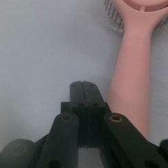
Prompt: In this image, which is closer: the surface at (132, 85) or the surface at (3, 24)?
A. the surface at (132, 85)
B. the surface at (3, 24)
Response: A

Prompt: In this image, which is closer: the surface at (43, 94) or the hairbrush handle at (132, 84)?
A. the hairbrush handle at (132, 84)
B. the surface at (43, 94)
Response: A

Prompt: In this image, which is closer: the surface at (164, 39) or the surface at (13, 136)?
A. the surface at (13, 136)
B. the surface at (164, 39)
Response: A

Prompt: Compute the depth of the surface at (101, 74) in camera coordinates.
A. 8 centimeters
B. 13 centimeters
Response: B

